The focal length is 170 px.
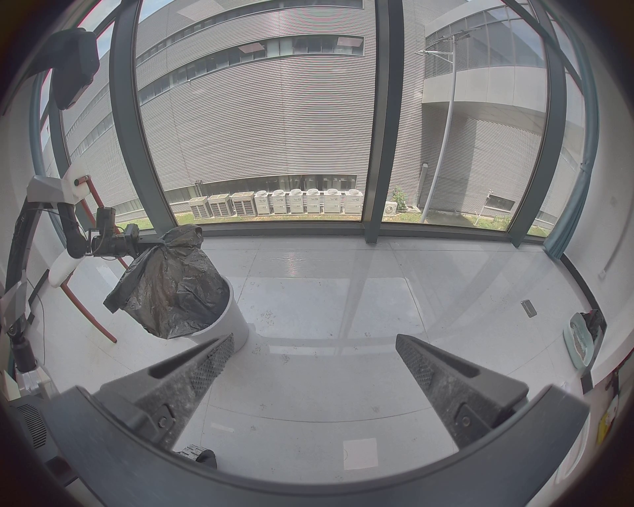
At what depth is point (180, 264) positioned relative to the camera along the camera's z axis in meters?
0.377

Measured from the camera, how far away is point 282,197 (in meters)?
0.988

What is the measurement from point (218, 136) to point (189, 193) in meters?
0.454

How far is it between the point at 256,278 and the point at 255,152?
0.673 meters

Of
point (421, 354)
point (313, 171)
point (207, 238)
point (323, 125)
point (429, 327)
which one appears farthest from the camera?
point (207, 238)

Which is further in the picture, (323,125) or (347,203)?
(347,203)

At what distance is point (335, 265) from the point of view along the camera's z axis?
0.866 metres

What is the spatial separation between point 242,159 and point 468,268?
145.0cm

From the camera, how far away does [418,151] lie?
77.8 centimetres

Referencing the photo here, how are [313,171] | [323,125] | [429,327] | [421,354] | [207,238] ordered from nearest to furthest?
[421,354] < [429,327] < [323,125] < [313,171] < [207,238]

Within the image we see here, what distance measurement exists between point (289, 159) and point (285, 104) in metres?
0.287

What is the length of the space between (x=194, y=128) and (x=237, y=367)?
1198mm

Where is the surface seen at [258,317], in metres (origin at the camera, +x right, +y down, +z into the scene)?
(-0.236, 0.256, 0.660)

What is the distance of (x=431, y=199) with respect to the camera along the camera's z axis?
0.950 metres

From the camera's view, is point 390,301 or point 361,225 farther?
point 361,225

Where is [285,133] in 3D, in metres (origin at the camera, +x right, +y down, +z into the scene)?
(-0.155, -0.621, 0.759)

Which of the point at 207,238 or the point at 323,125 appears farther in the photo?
the point at 207,238

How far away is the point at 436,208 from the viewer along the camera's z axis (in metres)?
0.983

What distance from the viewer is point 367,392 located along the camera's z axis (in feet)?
1.444

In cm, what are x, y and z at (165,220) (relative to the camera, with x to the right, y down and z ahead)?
(-111.0, -24.7, 99.9)

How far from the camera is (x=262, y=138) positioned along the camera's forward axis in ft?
2.540

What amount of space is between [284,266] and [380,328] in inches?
21.11

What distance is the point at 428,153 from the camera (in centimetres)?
77.7
